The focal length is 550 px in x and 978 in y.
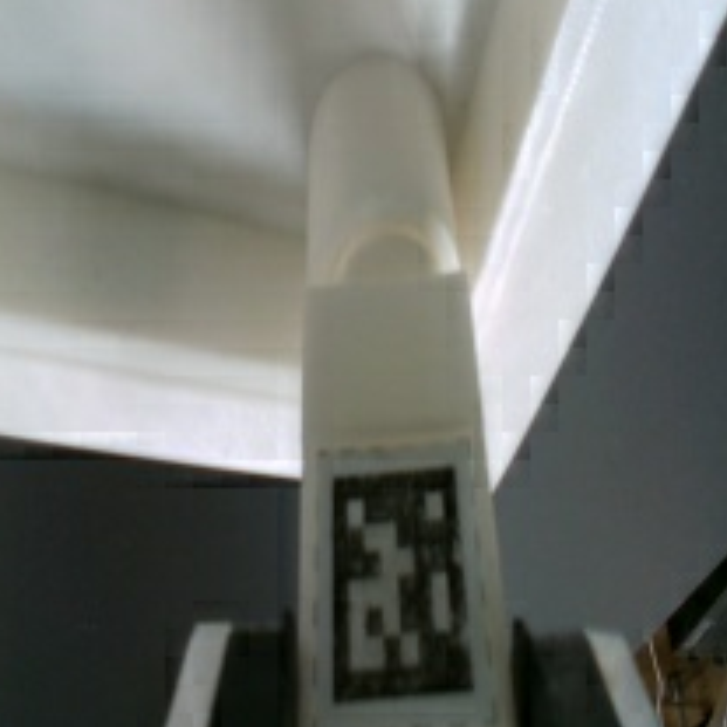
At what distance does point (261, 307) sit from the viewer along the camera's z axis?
135 millimetres

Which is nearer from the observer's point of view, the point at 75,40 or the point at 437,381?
the point at 437,381

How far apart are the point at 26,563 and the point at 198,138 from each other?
0.528ft

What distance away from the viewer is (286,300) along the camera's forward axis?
13.8 cm

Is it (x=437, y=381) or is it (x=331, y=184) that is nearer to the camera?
(x=437, y=381)

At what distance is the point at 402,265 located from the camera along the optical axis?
0.347ft

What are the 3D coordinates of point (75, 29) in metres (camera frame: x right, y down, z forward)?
(-0.060, -0.039, 0.117)

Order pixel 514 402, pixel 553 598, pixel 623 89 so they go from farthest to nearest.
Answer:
1. pixel 553 598
2. pixel 514 402
3. pixel 623 89

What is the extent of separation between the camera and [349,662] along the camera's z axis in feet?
0.238

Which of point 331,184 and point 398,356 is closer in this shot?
point 398,356

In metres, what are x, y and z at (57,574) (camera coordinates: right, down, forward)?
(-0.129, 0.050, 0.236)

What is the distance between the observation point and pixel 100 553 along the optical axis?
22.9 cm

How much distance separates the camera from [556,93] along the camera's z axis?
0.317 feet

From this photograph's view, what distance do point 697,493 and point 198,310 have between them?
200mm

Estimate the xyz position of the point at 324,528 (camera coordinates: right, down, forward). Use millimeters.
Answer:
(-5, 13, 77)

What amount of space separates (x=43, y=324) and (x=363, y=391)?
81 millimetres

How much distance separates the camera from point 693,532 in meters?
0.240

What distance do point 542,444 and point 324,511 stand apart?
0.144m

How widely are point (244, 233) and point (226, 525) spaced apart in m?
0.099

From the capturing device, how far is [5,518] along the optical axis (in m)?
0.213

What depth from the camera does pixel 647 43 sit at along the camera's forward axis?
9.3cm

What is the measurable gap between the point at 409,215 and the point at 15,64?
0.286ft

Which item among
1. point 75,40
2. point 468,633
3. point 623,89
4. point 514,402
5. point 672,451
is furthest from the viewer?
point 672,451
